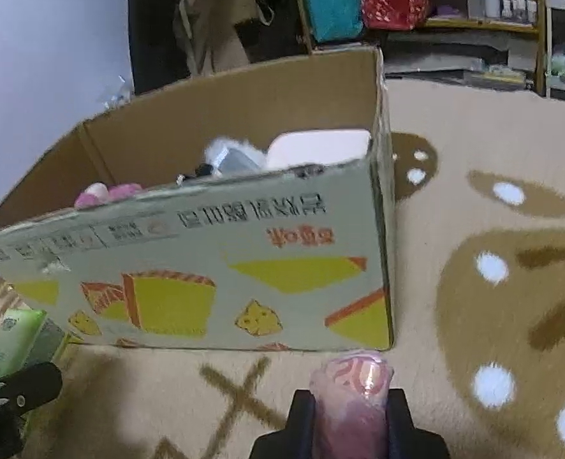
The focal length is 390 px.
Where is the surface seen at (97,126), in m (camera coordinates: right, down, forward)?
(-0.155, -0.090, 0.297)

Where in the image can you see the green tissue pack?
(9,347)

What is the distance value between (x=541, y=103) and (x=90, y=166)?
48.6 centimetres

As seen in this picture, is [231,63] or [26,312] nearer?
[26,312]

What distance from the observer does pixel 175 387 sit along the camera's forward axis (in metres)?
0.206

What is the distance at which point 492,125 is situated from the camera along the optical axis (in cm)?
35.2

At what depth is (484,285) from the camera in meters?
0.198

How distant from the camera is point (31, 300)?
0.225 meters

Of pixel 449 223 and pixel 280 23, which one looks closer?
pixel 449 223

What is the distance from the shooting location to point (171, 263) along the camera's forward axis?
17.0 cm

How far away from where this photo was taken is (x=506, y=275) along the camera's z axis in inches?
7.83

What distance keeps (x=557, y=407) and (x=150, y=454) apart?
0.206 meters

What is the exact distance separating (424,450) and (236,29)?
125.7cm

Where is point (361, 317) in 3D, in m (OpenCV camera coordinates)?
(0.036, 0.040, 0.174)

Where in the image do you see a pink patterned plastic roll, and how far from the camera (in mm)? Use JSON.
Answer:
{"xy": [349, 445], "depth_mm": 92}

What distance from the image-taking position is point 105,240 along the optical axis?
16.6cm

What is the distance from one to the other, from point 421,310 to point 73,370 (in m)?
0.233

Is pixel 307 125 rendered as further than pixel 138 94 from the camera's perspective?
No

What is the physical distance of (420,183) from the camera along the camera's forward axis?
287mm
